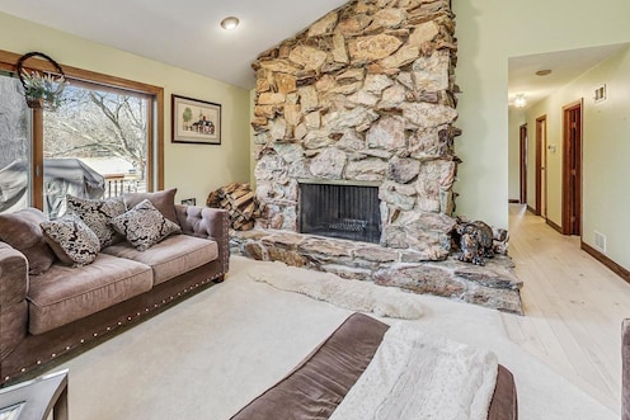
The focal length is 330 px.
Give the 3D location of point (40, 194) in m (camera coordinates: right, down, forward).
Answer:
(-2.36, -0.13, 2.63)

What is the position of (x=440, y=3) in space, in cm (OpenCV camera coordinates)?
(121, -204, 325)

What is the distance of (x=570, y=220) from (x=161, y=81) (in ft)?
19.4

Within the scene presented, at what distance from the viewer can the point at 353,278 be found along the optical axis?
340cm

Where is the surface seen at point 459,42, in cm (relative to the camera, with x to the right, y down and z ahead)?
(157, -186, 369)

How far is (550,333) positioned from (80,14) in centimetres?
432

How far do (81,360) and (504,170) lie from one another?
4.01 m

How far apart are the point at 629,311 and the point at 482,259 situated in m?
1.03

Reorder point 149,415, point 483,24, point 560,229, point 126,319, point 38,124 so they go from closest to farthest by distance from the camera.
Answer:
point 149,415, point 126,319, point 38,124, point 483,24, point 560,229

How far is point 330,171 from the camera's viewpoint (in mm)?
3830

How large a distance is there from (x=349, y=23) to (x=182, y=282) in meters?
3.19

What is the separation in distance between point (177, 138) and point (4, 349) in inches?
107

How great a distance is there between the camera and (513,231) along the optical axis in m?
5.51

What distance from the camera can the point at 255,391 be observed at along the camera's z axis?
1.74 m

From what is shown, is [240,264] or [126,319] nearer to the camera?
[126,319]

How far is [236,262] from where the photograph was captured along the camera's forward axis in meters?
3.73

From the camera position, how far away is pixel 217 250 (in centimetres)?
293

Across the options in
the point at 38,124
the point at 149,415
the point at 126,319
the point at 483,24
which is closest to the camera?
the point at 149,415

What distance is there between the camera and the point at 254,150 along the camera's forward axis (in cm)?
432

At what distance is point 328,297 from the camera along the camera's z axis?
288cm

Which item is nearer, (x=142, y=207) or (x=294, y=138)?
(x=142, y=207)

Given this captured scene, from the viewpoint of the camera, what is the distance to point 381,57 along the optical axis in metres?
3.48

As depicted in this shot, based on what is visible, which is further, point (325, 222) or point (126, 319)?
point (325, 222)
